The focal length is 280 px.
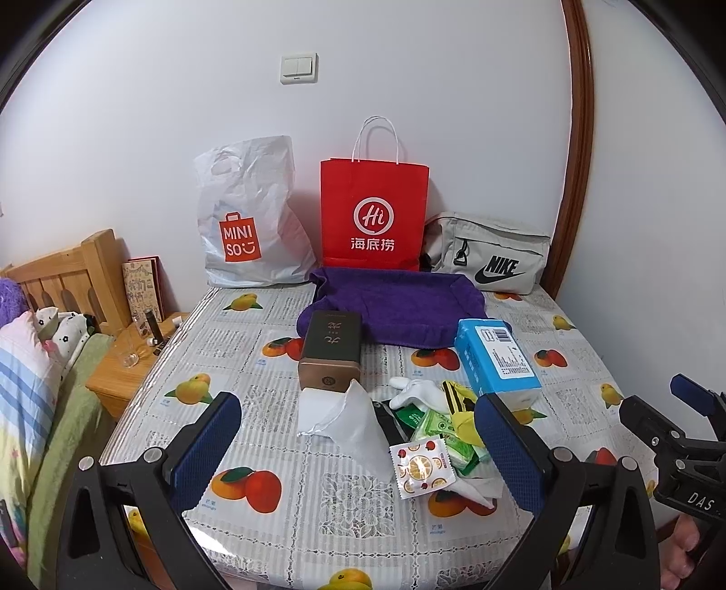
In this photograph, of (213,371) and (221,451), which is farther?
(213,371)

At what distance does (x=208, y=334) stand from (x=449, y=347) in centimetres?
44.1

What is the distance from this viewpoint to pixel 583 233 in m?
0.614

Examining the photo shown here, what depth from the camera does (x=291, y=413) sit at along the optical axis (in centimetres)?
34.8

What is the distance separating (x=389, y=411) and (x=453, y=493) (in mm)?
142

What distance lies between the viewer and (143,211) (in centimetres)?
62.5

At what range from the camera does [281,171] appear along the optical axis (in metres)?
0.464

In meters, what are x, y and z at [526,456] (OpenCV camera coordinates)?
(0.051, 0.043, 0.066)

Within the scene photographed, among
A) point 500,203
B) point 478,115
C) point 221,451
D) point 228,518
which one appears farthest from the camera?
point 500,203

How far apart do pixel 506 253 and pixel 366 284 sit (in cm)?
35.4

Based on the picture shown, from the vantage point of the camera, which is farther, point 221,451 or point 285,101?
point 285,101

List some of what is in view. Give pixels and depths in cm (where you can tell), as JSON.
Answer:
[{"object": "dark box", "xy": [331, 354], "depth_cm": 35.7}, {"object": "blue tissue pack", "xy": [497, 358], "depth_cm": 36.7}, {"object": "clear plastic bag", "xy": [349, 427]}, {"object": "red paper bag", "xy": [374, 213], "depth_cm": 56.7}, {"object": "bed", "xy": [27, 386]}, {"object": "orange-print sachet", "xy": [421, 467], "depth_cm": 26.7}]

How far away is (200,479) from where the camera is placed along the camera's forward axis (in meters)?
0.068

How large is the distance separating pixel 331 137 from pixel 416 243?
335mm

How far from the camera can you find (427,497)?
0.844ft

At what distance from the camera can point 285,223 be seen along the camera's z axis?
523 millimetres

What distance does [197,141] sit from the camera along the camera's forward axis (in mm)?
543

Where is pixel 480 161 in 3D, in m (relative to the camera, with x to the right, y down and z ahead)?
(0.323, -0.409, 0.607)
